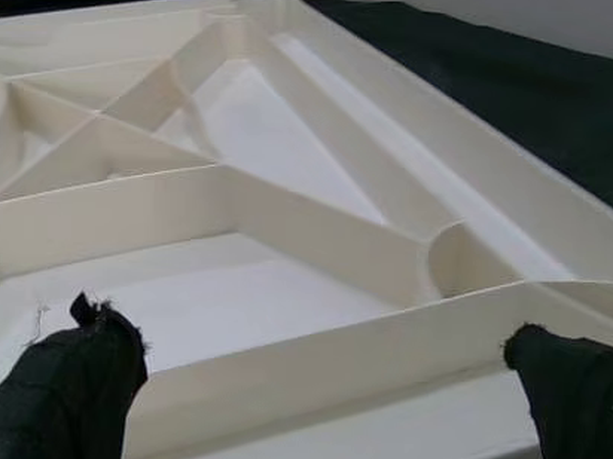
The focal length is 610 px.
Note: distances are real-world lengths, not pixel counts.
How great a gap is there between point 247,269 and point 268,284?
0.012 meters

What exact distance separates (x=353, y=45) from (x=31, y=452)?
372 mm

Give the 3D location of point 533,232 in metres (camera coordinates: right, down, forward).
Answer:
(0.087, 0.001, 0.234)

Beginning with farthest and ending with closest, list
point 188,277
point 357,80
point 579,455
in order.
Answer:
point 357,80 > point 188,277 > point 579,455

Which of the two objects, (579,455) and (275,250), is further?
(275,250)

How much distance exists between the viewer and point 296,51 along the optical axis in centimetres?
43.4

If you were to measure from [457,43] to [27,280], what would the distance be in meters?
0.386

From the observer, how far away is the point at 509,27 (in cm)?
54.4

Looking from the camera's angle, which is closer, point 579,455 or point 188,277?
point 579,455

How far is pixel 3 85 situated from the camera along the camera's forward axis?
34.7 cm

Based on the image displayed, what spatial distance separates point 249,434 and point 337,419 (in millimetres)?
24

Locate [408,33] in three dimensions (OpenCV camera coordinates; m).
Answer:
(0.085, -0.164, 0.517)

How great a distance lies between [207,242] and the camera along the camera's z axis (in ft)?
0.810

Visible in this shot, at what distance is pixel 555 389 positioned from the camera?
8.9 centimetres

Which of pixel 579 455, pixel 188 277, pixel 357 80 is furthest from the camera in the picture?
pixel 357 80

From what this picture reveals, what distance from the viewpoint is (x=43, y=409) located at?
0.067m

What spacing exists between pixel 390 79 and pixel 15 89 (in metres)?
0.212

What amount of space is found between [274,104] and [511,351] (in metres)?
0.316

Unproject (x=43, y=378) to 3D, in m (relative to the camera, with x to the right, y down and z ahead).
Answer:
(-0.032, 0.018, 0.072)

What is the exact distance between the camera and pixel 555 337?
95mm

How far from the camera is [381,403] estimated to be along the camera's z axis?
0.166m

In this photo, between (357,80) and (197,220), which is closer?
(197,220)

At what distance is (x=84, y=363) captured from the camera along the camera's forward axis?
0.262ft
